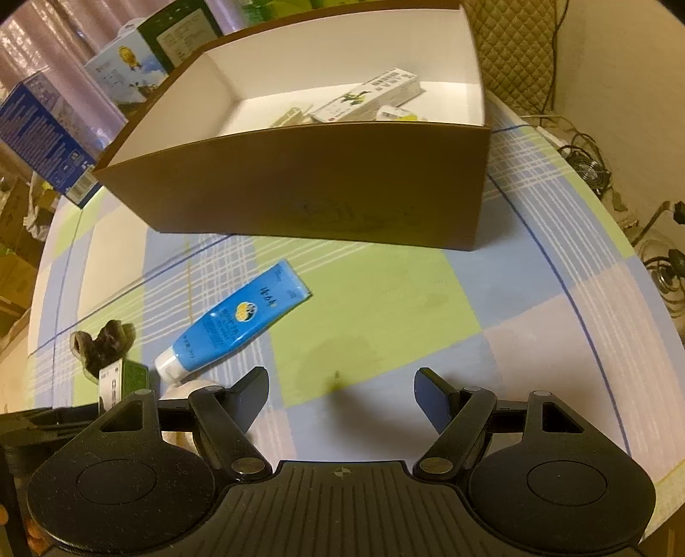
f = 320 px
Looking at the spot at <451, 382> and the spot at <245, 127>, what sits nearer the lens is the spot at <451, 382>.
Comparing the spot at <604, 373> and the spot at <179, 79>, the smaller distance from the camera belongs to the spot at <604, 373>.
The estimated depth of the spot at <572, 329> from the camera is 0.184 m.
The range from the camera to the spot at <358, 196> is 0.199 m.
